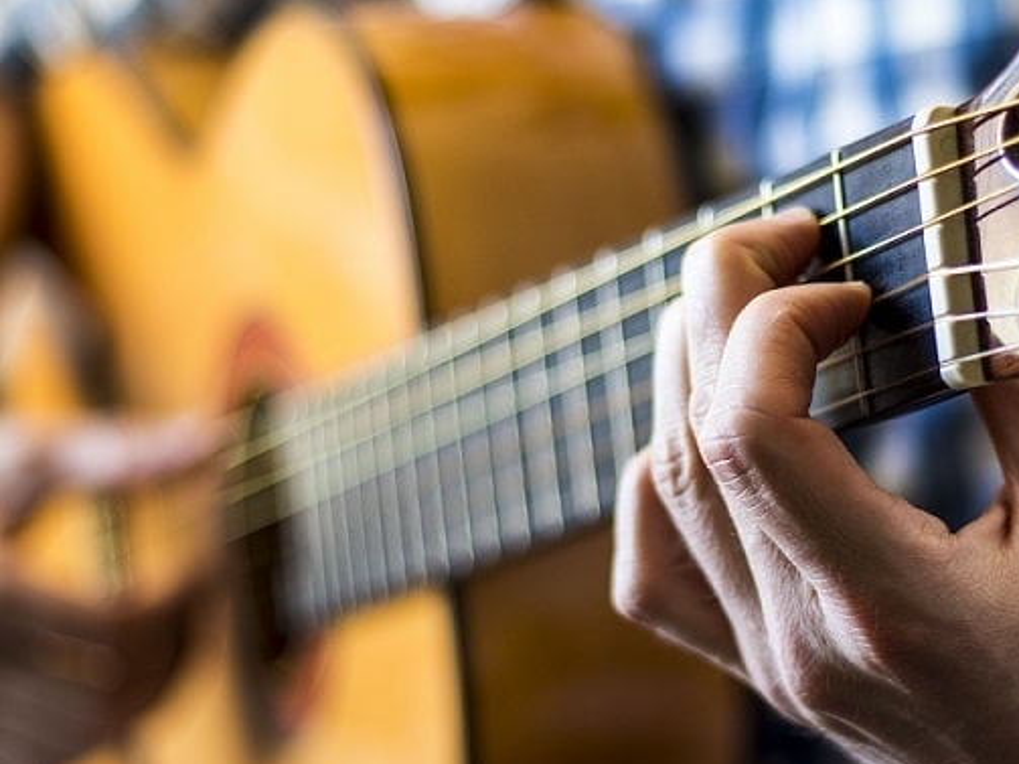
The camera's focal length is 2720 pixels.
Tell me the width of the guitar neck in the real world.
2.3 inches
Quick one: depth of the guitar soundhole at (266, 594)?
31.8 inches
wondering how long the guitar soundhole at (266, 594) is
3.9 inches
